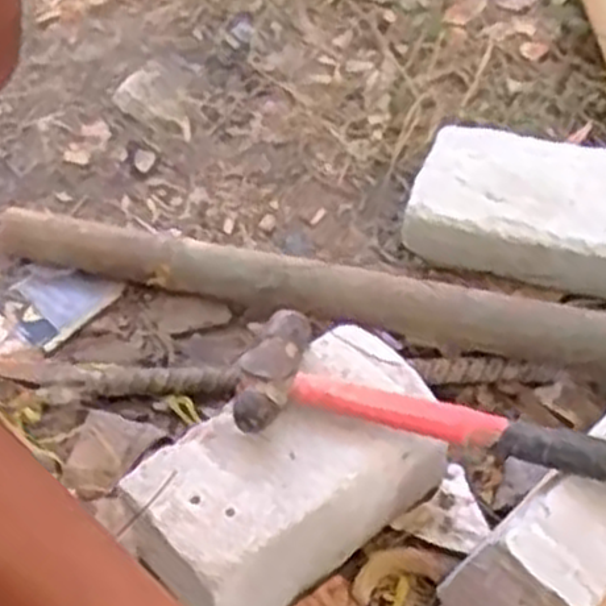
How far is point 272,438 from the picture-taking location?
63.3cm

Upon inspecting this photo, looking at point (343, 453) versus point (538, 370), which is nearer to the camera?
point (343, 453)

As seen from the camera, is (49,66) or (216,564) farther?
(49,66)

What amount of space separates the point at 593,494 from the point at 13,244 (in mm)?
506

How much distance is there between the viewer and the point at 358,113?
95.2cm

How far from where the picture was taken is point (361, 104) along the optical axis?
3.139 feet

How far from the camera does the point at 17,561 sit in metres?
0.376

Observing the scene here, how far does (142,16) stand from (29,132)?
0.182 meters

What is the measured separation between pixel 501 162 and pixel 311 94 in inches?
8.70

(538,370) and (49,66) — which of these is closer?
(538,370)

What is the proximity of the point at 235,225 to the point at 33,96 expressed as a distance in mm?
259

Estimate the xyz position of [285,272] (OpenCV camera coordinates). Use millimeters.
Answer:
(-13, -23, 785)

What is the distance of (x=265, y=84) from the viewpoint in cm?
97.7

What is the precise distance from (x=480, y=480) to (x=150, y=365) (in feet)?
0.866

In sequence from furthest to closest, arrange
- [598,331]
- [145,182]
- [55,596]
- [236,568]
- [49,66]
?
[49,66]
[145,182]
[598,331]
[236,568]
[55,596]

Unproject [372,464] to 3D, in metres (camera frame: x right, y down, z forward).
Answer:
(0.043, 0.099, 0.632)

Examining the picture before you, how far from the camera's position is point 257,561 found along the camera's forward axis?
59.7cm

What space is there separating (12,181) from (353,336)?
38.9 cm

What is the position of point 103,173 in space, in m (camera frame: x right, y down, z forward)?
(-0.175, -0.113, 0.917)

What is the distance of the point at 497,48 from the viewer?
99.3cm

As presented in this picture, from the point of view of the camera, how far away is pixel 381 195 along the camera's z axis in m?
0.914

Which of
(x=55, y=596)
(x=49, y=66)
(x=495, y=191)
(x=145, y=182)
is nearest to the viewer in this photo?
(x=55, y=596)

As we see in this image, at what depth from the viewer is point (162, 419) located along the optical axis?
0.762m
